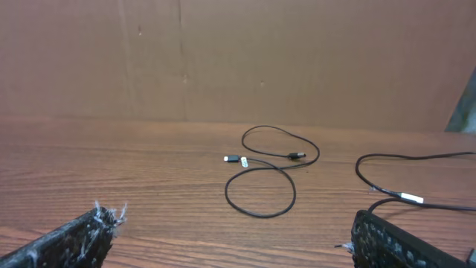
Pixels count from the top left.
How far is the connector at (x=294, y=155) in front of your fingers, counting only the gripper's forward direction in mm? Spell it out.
Three hundred thirty-nine millimetres.
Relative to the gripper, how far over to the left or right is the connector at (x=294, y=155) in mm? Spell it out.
One hundred twelve millimetres right.
